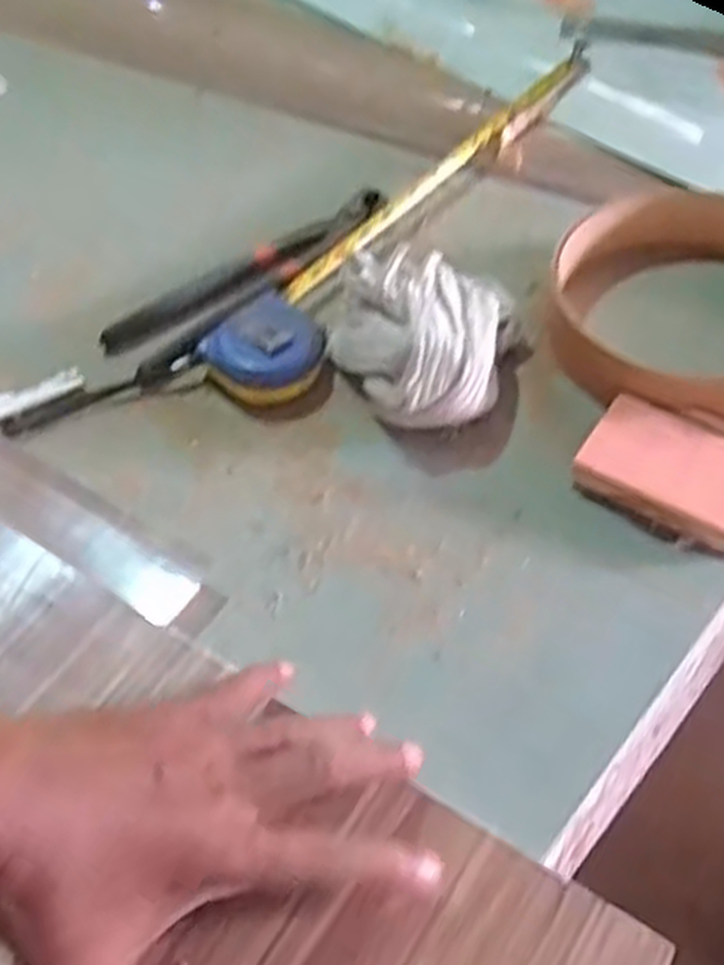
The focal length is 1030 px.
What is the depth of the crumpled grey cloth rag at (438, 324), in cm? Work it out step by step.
Edges: (327, 344), (526, 344)
True size ≈ 12.0 cm
Size in pixels = 526 - 327 = 199 px
Depth = focal length * true size / size in pixels = 1030 * 12.0 / 199 = 62.1 cm
